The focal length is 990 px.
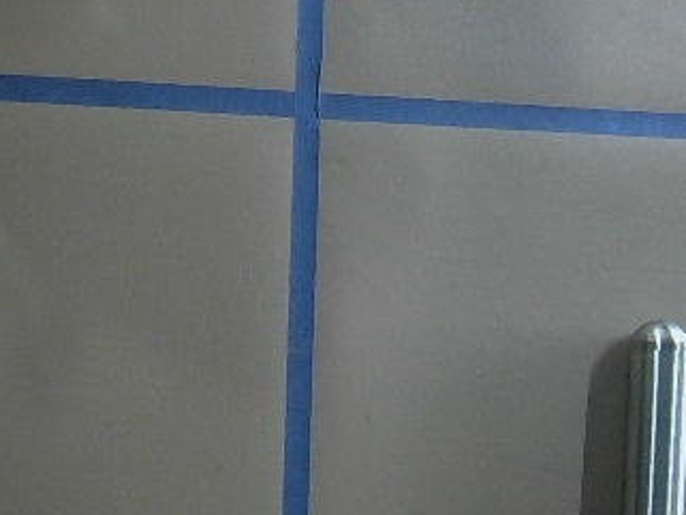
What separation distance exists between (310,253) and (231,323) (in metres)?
0.04

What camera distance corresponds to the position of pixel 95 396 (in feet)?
1.20

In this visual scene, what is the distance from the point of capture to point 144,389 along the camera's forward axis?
0.37m

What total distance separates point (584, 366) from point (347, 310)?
9.6 centimetres

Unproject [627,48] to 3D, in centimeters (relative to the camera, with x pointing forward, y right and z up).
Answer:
(39.5, 11.1, 8.1)

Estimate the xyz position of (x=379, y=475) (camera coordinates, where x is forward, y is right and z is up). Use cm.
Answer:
(37.4, 1.4, -8.3)

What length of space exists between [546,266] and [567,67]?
77 mm

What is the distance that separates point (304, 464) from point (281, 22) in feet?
0.55

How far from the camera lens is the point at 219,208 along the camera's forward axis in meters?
0.38

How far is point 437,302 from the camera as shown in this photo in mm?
381

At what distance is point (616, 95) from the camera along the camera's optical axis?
0.39 metres

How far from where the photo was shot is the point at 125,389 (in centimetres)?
36.6

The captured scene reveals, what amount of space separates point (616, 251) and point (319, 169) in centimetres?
12.0

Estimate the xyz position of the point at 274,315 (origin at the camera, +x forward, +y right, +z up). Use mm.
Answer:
(374, -26, -22)

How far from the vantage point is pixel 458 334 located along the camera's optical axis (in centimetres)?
38.1

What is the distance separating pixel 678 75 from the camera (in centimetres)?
39.7

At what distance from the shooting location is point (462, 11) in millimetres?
389

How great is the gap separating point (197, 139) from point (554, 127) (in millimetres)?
137
